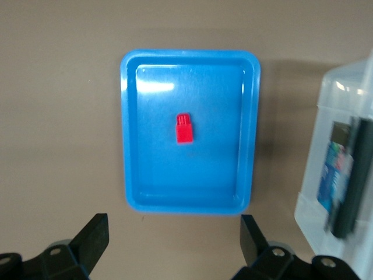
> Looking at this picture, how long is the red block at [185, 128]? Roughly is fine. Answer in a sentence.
The estimate for the length of the red block at [185, 128] is 0.06m.
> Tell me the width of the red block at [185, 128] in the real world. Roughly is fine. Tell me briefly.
The true width of the red block at [185, 128] is 0.03m.
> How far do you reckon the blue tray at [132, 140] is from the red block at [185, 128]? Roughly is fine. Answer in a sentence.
Measured point to point, the blue tray at [132, 140] and the red block at [185, 128] are 0.11m apart.
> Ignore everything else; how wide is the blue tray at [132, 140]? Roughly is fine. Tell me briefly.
For the blue tray at [132, 140], the width is 0.27m.
